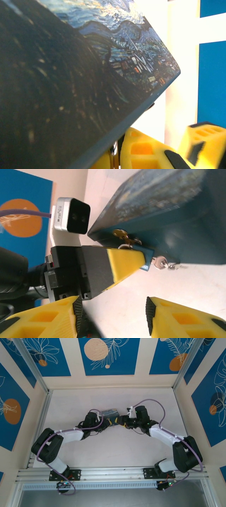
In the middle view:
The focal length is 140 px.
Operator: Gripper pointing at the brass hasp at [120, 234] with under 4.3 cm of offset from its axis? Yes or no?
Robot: yes
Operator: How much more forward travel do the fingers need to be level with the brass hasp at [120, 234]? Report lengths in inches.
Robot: Still 3.1 in.
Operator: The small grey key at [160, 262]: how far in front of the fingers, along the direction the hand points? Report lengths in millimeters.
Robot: 60 mm more.
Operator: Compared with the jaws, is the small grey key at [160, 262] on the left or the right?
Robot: The answer is right.
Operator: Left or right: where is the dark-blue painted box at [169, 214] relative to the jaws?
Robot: Right.
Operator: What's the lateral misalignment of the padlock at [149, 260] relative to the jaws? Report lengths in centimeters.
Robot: Roughly 3.7 cm to the right for the padlock at [149, 260].
